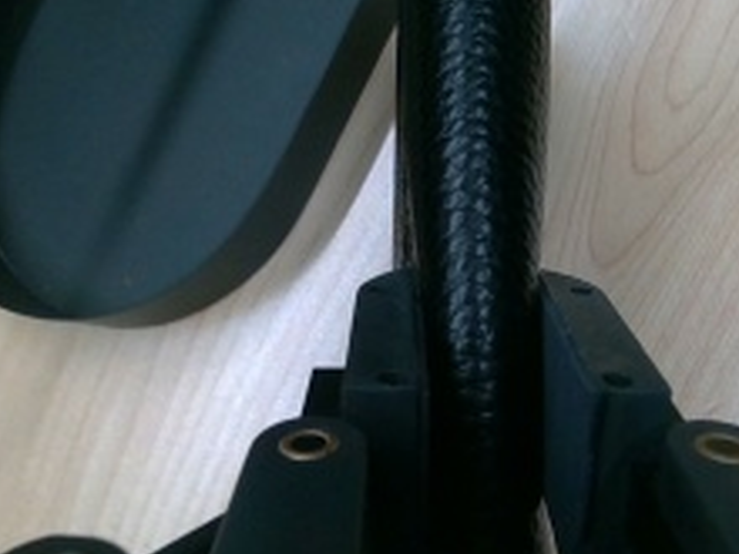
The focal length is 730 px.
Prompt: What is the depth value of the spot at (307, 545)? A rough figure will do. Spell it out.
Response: Six centimetres.

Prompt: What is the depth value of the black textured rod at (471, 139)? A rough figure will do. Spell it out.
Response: Ten centimetres.

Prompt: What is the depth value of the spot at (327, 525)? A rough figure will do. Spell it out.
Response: Six centimetres.

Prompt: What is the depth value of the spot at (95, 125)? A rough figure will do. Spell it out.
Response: Twenty-eight centimetres.

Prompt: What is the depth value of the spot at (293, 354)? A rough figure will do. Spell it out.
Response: Twenty-four centimetres.

